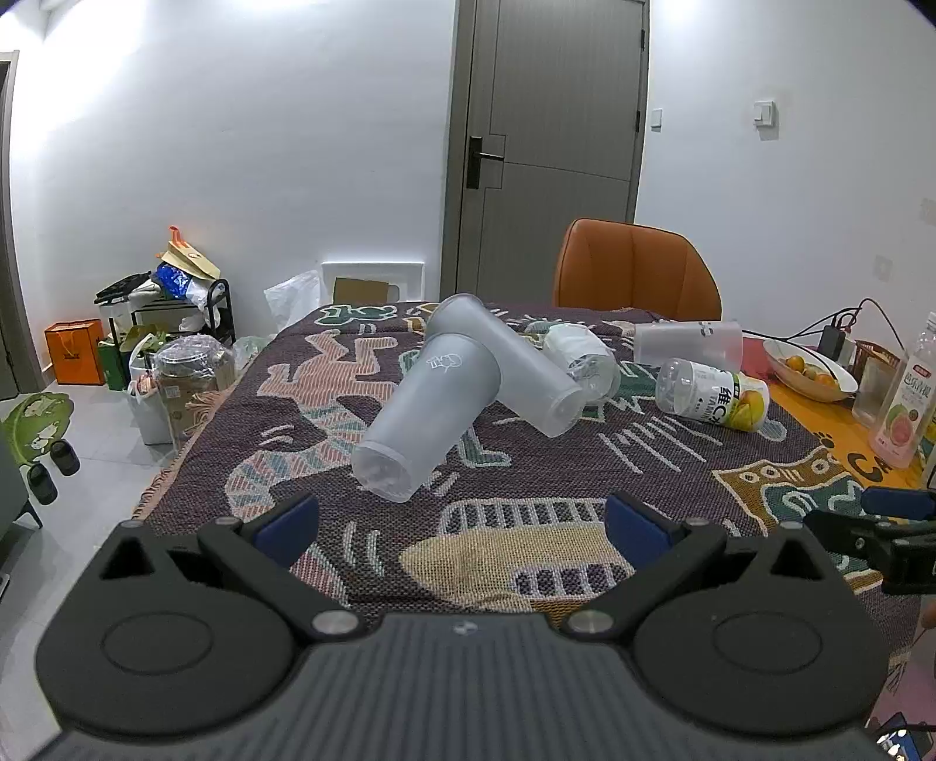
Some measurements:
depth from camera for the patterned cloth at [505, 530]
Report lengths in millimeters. The camera is 297 millimeters from the patterned cloth at [505, 530].
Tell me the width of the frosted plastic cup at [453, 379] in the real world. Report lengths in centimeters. Approximately 6.3 centimeters.
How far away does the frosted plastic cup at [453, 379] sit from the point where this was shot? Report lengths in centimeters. That's 35.7 centimeters.
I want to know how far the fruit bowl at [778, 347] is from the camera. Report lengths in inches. Somewhere near 25.2 inches.
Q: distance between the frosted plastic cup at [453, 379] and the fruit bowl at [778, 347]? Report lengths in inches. They're about 25.7 inches apart.
